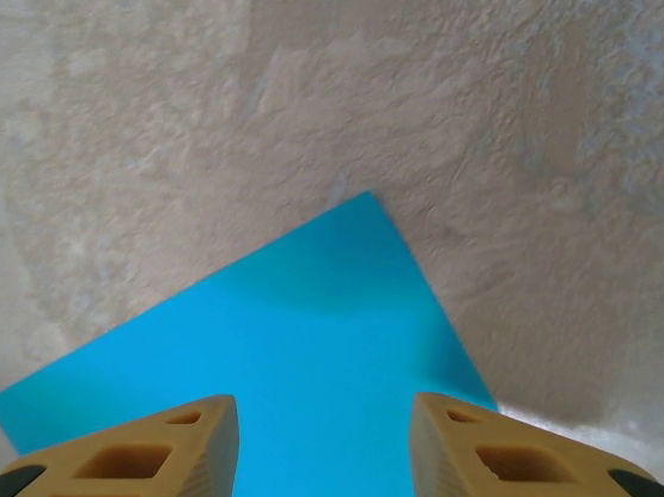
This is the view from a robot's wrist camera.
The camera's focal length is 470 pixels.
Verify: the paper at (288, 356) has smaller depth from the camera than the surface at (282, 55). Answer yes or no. no
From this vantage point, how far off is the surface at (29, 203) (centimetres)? 13.6 cm
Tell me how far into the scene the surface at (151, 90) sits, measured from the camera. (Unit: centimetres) 10.5 cm
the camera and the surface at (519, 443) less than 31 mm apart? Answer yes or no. no
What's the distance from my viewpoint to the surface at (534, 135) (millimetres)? 78 mm
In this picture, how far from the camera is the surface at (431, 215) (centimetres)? 9.0 cm
